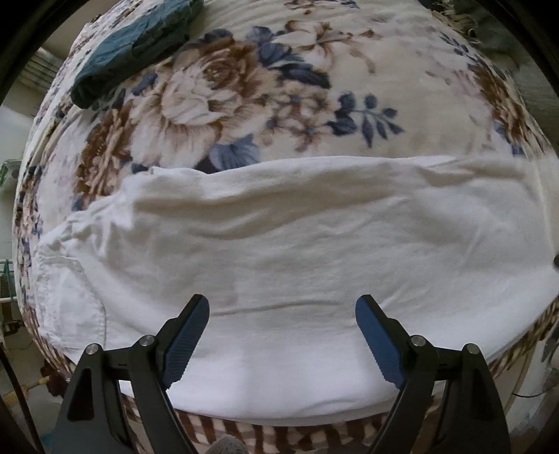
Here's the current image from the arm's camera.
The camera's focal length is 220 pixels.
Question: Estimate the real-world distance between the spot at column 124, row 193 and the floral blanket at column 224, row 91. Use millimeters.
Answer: 157 mm.

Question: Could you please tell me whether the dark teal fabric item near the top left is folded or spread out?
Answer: Folded

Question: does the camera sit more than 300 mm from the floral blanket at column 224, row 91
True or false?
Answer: False.

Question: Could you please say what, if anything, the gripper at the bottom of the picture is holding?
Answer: The gripper does not appear to be holding anything between its fingers.

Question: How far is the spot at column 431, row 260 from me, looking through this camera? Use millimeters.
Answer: 157 mm.

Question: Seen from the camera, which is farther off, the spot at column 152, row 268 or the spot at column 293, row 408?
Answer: The spot at column 152, row 268.

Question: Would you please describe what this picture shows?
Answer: A white fabric item lies spread out on a floral-patterned blanket, with a small dark teal fabric item near the top left and two black gripper fingers at the bottom.

